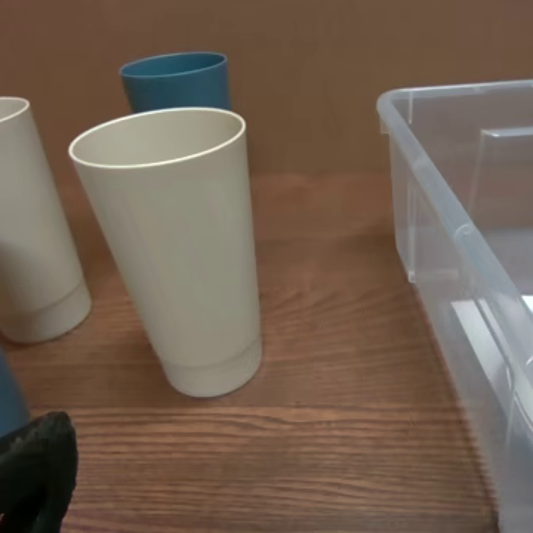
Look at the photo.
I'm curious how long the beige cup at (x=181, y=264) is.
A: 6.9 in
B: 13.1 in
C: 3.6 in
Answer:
A
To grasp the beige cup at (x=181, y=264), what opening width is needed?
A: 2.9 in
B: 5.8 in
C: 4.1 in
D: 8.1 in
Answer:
A
